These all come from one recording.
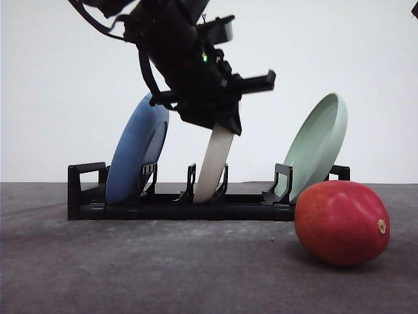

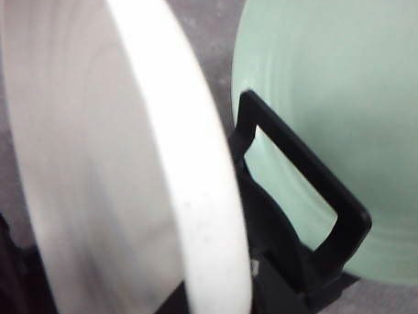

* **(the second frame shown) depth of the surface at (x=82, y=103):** 19.0 cm.
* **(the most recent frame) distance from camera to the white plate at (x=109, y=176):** 18.6 cm.
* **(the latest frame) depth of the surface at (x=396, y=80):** 22.3 cm.
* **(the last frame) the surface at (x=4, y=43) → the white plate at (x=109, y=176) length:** 8.5 cm.
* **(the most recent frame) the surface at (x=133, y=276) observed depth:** 18.3 cm.
